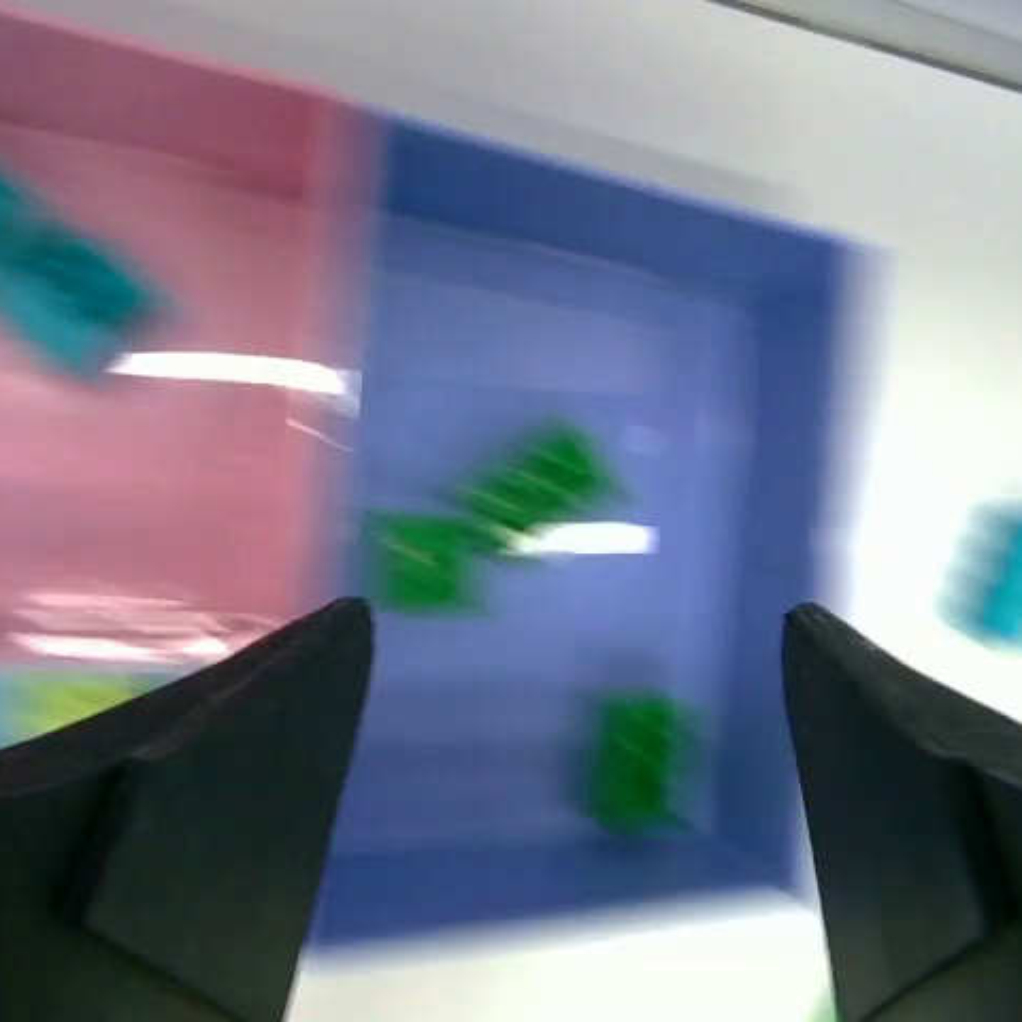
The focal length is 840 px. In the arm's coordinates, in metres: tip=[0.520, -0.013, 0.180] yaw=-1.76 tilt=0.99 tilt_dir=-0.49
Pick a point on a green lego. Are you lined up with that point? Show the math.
Green lego: pixel (422, 552)
Spot straight below the gripper: (416, 589)
Gap right in the image ≈ 0.002 m
Gap up in the image ≈ 0.013 m
Image right, in the arm's axes = (cos(yaw), sin(yaw)) = (cos(-1.76), sin(-1.76)) = (-0.188, -0.982)
Image up, in the arm's axes = (-sin(yaw), cos(yaw)) = (0.982, -0.188)
Move = gap right · image right + gap up · image up = 0.002 · (-0.188, -0.982) + 0.013 · (0.982, -0.188) = (0.012, -0.004) m
Goal = tip + move = (0.520, -0.013) + (0.012, -0.004) = (0.532, -0.017) m
Length of the move = √(0.012² + (-0.004)²) = 0.013 m
Lined up (within 0.02 m)? 0.013 < 0.02, so yes
